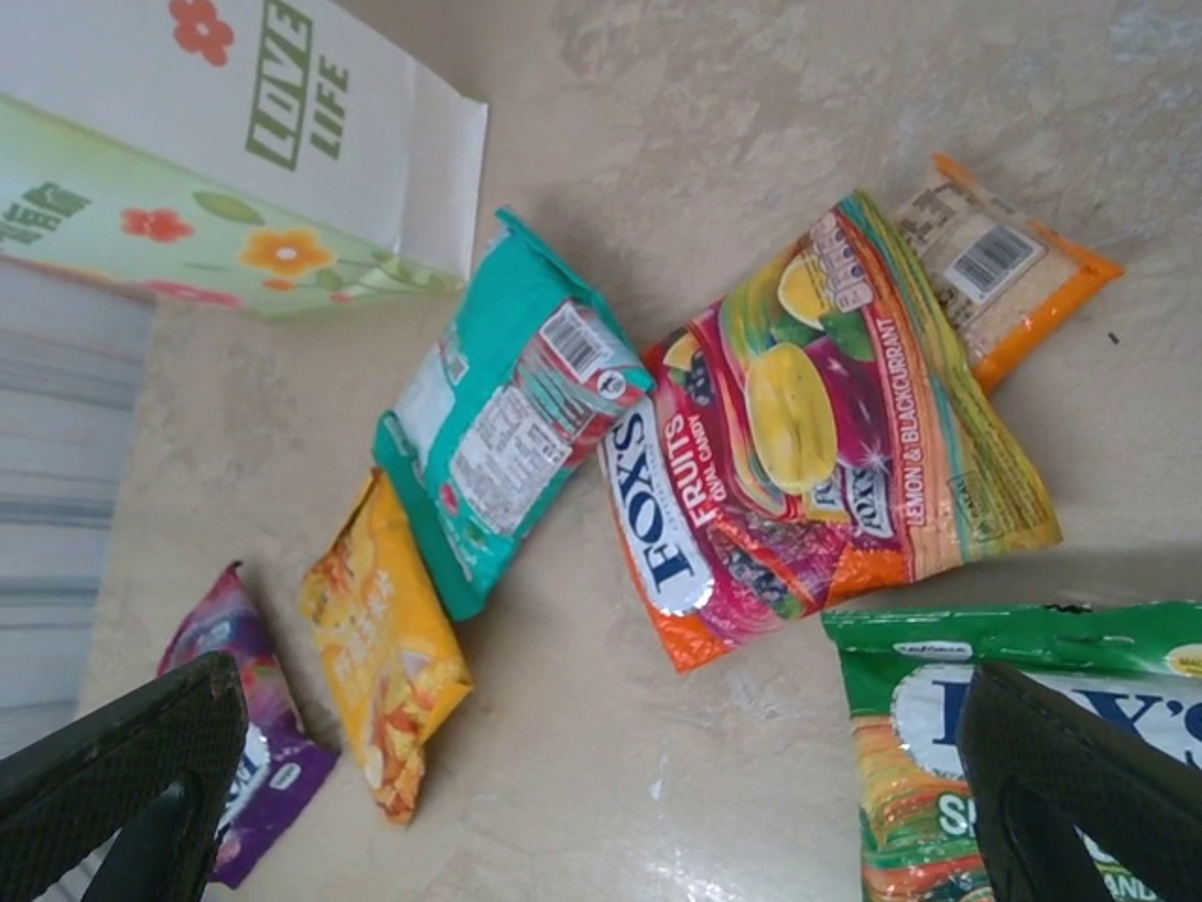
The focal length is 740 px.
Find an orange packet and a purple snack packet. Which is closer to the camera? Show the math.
Orange packet: pixel (1007, 277), depth ≈ 23.5 cm
Purple snack packet: pixel (286, 765), depth ≈ 42.2 cm
Compare the depths: 23.5 < 42.2
Closer to the camera: orange packet
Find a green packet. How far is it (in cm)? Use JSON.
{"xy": [1124, 662], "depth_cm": 20.9}
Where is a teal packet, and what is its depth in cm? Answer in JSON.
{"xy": [532, 371], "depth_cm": 32.7}
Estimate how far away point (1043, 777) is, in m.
0.078
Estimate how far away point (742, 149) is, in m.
0.325
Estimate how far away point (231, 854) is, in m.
0.444
